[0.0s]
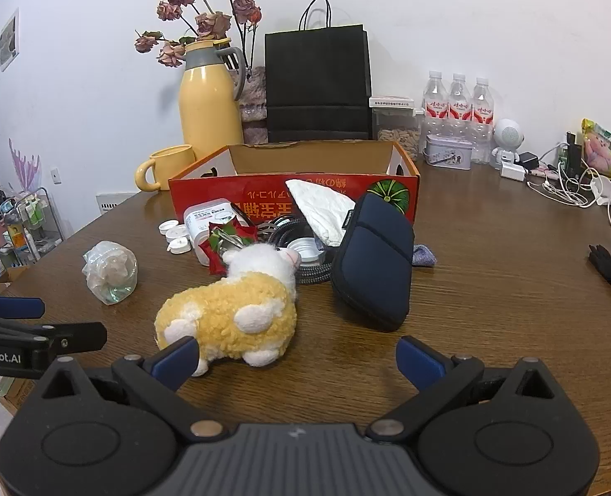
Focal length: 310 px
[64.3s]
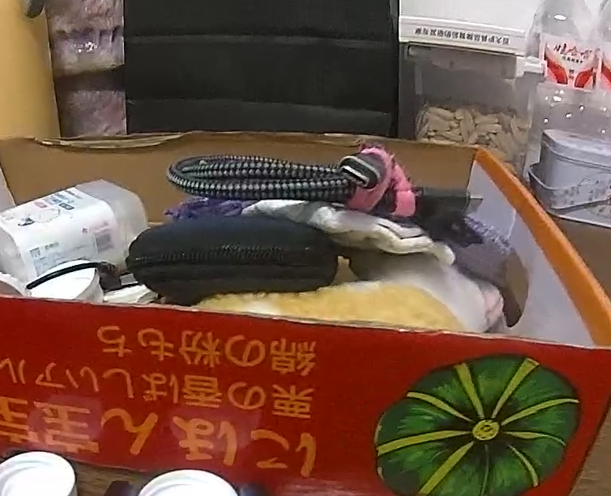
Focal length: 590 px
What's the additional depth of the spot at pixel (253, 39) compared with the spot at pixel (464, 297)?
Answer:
Roughly 11.4 inches farther from the camera.
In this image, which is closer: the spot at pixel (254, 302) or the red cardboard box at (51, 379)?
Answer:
The red cardboard box at (51, 379) sits closer.
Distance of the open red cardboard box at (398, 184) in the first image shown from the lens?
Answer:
Approximately 13.6 inches.
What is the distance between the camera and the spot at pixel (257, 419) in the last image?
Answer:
Close to 6.2 inches.
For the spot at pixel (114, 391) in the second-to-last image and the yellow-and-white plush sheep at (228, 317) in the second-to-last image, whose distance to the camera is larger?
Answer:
The yellow-and-white plush sheep at (228, 317) in the second-to-last image is more distant.
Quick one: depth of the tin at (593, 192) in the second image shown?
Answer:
Its depth is about 17.9 inches.
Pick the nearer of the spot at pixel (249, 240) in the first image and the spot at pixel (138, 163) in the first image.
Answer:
Should be the spot at pixel (249, 240) in the first image.
